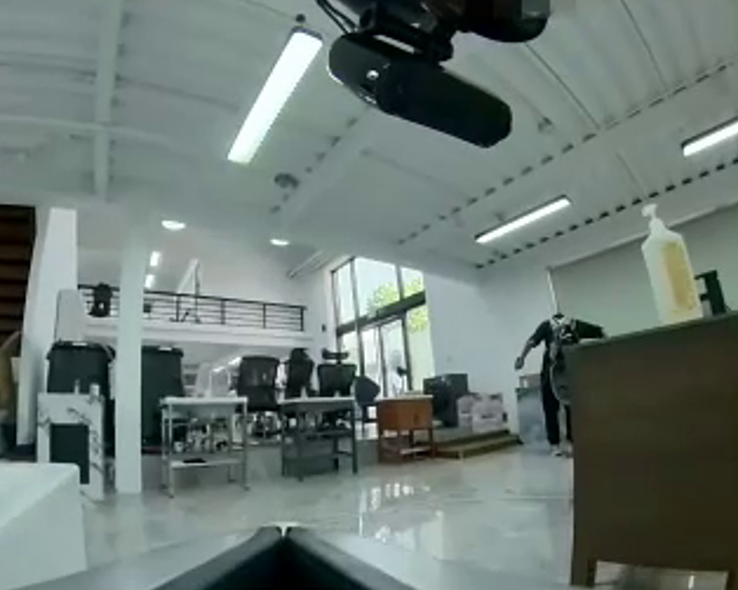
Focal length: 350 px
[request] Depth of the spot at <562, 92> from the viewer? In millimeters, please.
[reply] 2805 mm
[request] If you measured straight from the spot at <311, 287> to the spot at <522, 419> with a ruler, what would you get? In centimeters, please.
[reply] 413.8 cm
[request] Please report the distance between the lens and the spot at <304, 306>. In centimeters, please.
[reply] 648.3 cm
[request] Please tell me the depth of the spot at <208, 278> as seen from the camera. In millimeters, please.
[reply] 5544 mm
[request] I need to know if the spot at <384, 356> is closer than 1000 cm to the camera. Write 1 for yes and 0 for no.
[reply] 1
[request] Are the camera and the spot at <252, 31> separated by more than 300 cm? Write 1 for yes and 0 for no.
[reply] 0
